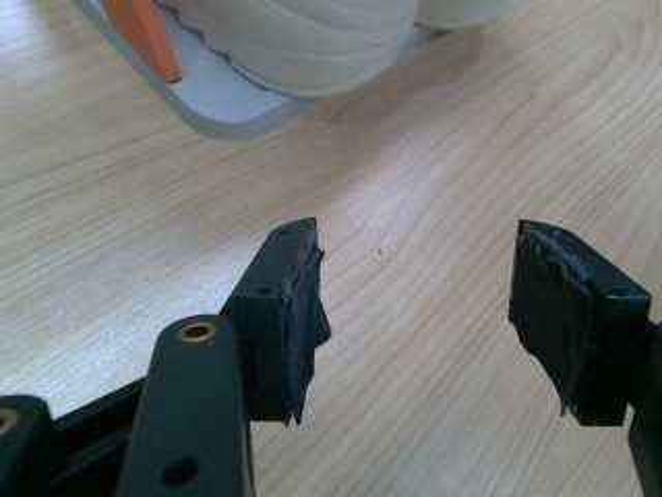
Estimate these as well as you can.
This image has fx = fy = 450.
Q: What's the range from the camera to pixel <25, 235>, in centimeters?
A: 16.4cm
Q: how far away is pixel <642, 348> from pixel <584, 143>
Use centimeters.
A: 24.0cm
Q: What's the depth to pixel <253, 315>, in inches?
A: 3.0in
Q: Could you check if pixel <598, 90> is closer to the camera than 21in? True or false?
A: True
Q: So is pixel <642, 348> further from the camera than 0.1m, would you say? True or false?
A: False
